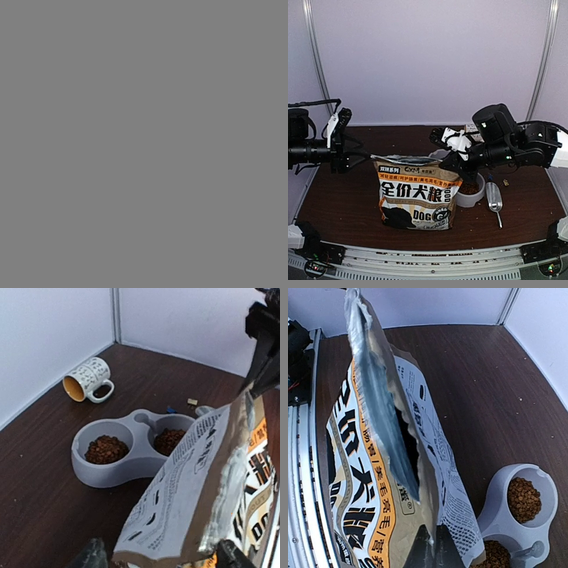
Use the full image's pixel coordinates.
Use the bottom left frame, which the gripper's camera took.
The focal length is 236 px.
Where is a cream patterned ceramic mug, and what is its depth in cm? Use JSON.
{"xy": [87, 379], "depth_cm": 60.4}
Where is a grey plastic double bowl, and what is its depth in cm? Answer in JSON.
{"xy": [118, 473], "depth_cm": 44.9}
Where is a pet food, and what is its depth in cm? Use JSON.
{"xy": [105, 449], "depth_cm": 49.5}
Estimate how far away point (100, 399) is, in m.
0.633
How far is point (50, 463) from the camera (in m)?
0.494
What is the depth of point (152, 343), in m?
0.923
